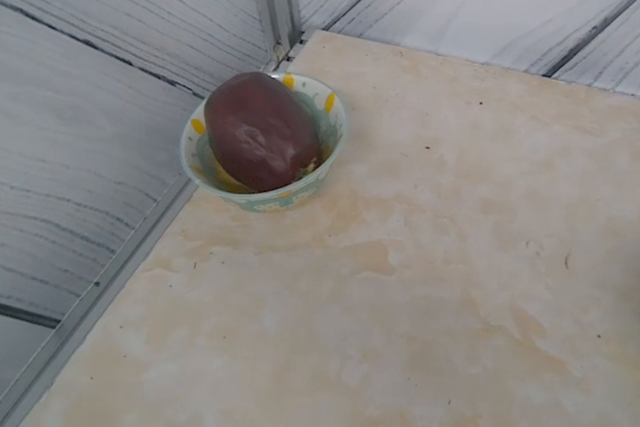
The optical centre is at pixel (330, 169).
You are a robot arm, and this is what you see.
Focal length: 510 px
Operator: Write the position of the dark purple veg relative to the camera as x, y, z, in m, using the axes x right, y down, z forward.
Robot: -0.059, -0.045, 0.341
